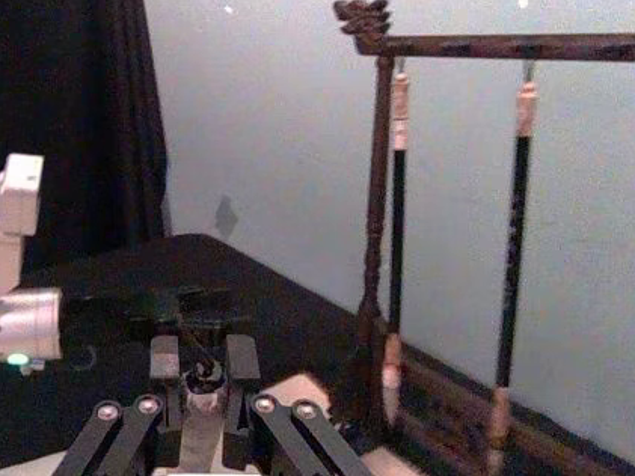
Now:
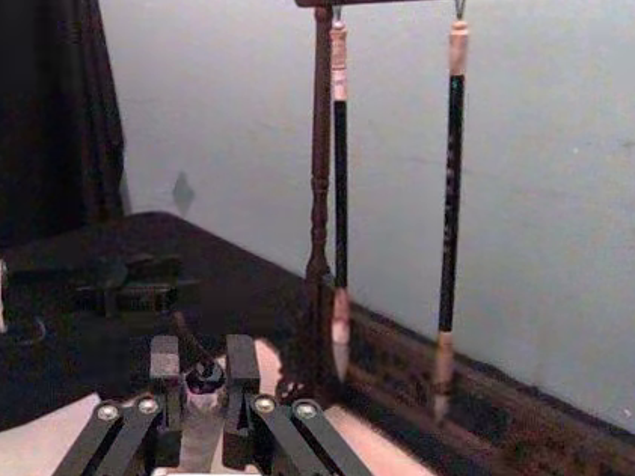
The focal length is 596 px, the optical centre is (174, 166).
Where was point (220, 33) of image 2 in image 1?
[271, 64]
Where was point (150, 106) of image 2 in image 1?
[196, 129]
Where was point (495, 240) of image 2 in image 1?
[550, 288]
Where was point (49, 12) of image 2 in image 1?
[100, 34]
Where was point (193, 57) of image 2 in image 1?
[243, 85]
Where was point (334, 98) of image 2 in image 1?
[393, 147]
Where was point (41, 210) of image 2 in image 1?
[85, 226]
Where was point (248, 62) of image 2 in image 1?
[298, 93]
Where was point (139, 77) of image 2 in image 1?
[187, 101]
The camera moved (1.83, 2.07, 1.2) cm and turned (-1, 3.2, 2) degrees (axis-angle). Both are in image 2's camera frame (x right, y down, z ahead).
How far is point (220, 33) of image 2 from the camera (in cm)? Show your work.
Match in image 1: (271, 64)
Lens distortion: small
With the camera's turn undone = (271, 64) rotated by (1, -3.2, -2) degrees = (234, 51)
Disparity in y = 51 - 33 = 18 px
Pixels from centre = 51 - 166 = -115 px
Depth = (focal length × move down - pixels from centre × move ahead) / disparity = (596 × 2.07 - (-115) × 1.2) / 18 = (1233.72 - (-138)) / 18 = 1371.72 / 18 = 76.2 cm
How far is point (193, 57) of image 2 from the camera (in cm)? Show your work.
Match in image 1: (243, 85)
Lens distortion: small
With the camera's turn undone = (243, 85) rotated by (1, -3.2, -2) degrees = (207, 73)
Disparity in y = 73 - 57 = 16 px
Pixels from centre = 73 - 166 = -93 px
Depth = (focal length × move down - pixels from centre × move ahead) / disparity = (596 × 2.07 - (-93) × 1.2) / 16 = (1233.72 - (-111.6)) / 16 = 1345.32 / 16 = 84.1 cm
